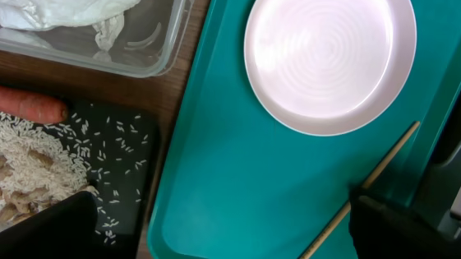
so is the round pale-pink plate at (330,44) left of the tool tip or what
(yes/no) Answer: no
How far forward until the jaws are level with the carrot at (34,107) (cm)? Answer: roughly 15 centimeters
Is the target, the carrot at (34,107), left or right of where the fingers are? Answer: left
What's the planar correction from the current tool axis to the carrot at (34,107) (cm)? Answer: 17 centimeters left and 3 centimeters down
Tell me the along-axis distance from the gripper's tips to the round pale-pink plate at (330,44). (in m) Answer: roughly 0.22 meters
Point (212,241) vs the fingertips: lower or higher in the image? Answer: lower
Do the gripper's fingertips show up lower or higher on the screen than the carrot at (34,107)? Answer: lower
